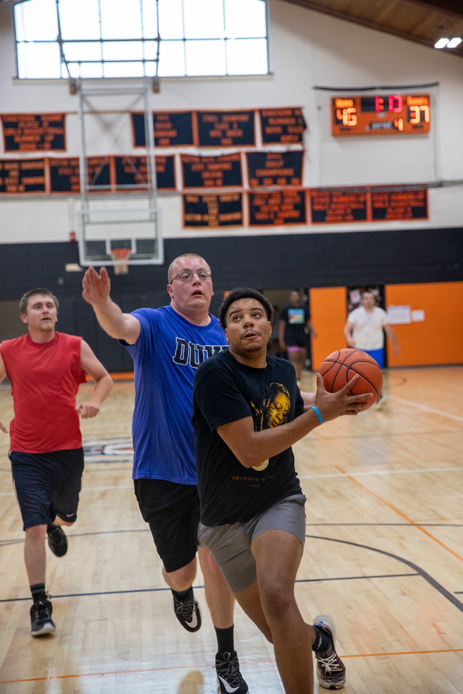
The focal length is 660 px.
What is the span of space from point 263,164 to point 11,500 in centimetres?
1262

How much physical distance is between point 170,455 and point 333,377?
917 millimetres

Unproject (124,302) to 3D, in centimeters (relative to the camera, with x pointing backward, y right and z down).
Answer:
(-1672, -271, -112)

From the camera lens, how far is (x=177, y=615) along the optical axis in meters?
3.22

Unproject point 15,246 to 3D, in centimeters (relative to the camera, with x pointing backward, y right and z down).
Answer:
(-1639, -537, -251)

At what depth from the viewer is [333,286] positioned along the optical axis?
17266mm

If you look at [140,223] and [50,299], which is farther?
[140,223]

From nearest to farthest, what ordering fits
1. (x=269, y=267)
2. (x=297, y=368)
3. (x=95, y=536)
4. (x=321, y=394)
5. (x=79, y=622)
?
(x=321, y=394) → (x=79, y=622) → (x=95, y=536) → (x=297, y=368) → (x=269, y=267)

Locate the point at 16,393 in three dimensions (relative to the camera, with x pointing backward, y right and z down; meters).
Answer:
(-3.80, -1.24, 0.27)

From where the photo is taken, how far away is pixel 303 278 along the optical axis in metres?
17.2

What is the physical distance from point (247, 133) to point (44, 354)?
14.1 metres

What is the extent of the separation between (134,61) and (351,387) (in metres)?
13.7

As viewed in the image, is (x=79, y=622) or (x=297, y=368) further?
(x=297, y=368)

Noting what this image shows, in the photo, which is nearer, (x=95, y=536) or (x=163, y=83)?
(x=95, y=536)

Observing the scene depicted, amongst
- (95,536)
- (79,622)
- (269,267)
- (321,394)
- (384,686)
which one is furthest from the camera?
(269,267)

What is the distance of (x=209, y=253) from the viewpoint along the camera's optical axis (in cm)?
1684

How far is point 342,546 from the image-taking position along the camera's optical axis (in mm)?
4512

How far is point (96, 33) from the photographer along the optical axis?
1572 cm

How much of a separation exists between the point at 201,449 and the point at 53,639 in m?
1.55

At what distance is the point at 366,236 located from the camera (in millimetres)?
17281

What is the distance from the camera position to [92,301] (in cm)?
272

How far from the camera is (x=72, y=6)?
618 inches

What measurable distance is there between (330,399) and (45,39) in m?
16.6
